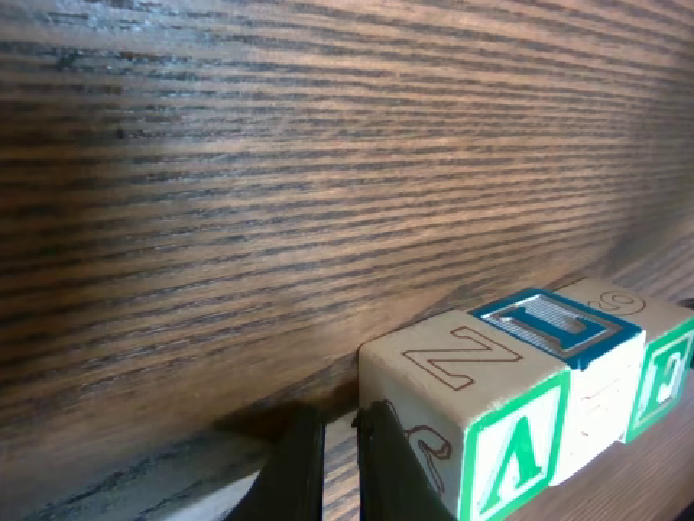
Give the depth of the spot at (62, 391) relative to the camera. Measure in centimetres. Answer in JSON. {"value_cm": 6.8}
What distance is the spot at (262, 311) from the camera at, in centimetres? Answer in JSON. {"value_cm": 8.3}
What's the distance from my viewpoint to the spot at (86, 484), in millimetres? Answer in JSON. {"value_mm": 74}
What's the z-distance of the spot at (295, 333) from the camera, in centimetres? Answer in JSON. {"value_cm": 8.9}
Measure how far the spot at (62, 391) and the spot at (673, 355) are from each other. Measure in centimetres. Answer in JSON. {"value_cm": 13.5}
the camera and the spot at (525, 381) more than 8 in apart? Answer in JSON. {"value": false}
